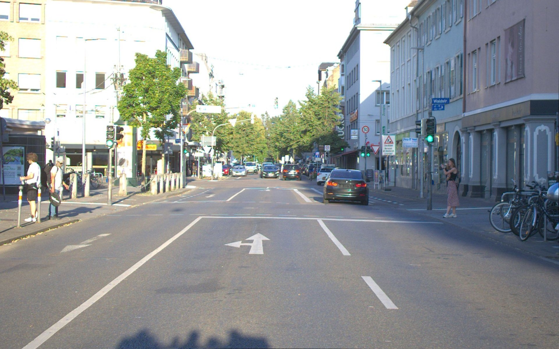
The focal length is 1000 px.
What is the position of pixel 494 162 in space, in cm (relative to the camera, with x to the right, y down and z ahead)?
(985, -38, 4535)

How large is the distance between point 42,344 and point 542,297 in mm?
6017

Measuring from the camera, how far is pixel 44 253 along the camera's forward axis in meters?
16.9

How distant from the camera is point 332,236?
66.0ft

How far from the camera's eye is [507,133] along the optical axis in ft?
133

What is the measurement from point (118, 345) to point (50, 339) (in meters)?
0.66

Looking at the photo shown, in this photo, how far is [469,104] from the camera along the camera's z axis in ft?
160

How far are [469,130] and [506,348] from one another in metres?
41.4

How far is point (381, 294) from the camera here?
1152 centimetres

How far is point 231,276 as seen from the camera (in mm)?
12892

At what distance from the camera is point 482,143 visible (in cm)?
4539

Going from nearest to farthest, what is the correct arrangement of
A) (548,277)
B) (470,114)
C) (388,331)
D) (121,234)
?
(388,331)
(548,277)
(121,234)
(470,114)

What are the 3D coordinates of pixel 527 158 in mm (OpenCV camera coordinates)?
(9550, -463, 38105)

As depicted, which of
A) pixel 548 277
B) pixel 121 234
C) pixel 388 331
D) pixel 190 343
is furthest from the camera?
pixel 121 234

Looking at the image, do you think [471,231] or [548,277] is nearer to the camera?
[548,277]

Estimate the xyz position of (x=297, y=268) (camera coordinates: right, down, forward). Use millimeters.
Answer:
(271, 1353, 13951)

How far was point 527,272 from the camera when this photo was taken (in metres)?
13.9

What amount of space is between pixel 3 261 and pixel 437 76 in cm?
4609

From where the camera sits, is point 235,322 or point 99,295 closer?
point 235,322

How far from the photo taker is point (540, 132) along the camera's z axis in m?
35.3

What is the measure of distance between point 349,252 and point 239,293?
5611 mm

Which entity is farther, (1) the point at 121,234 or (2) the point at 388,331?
(1) the point at 121,234

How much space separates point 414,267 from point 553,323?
470 cm
